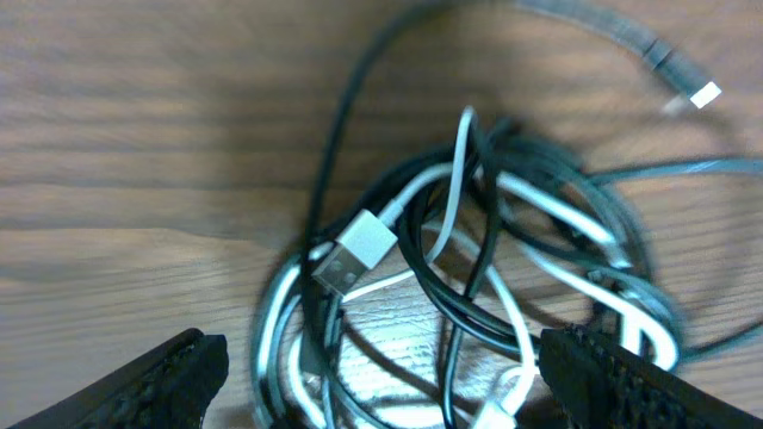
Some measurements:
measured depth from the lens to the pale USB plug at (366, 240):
0.13 m
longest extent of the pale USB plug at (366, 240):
0.03 m
